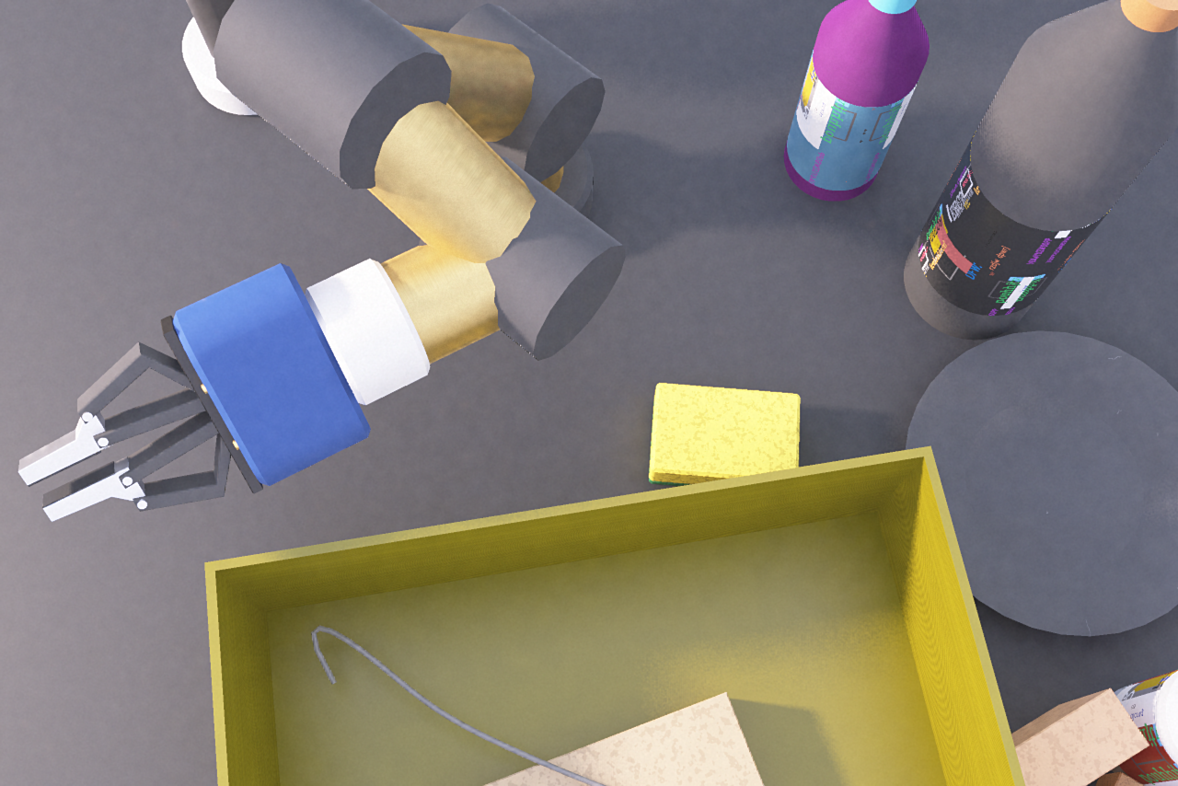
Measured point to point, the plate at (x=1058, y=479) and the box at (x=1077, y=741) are 19.1 cm apart.
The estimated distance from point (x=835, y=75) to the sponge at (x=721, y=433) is 23.1 cm.
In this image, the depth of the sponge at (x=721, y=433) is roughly 78.4 cm.
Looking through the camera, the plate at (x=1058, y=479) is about 80.2 cm away.
